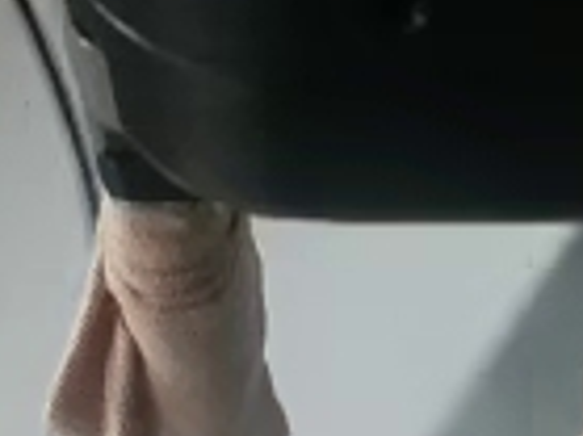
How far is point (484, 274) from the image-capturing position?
38.4 centimetres

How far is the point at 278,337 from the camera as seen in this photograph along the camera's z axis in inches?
15.41

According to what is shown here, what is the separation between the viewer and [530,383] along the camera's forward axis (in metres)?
0.356

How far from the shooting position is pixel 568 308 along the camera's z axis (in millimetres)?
368

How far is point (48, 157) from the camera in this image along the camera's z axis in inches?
18.51

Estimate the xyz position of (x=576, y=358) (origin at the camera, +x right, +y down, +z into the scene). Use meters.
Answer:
(0.081, 0.040, 0.356)

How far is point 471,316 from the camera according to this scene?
37.6cm

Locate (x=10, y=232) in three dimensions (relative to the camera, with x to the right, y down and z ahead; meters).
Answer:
(-0.098, 0.006, 0.452)

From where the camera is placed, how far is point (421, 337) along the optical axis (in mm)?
377

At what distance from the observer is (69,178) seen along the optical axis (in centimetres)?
46.1

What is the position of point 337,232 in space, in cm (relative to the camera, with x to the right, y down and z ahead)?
(1.5, 0.5, 41.1)

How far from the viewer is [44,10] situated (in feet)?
1.705
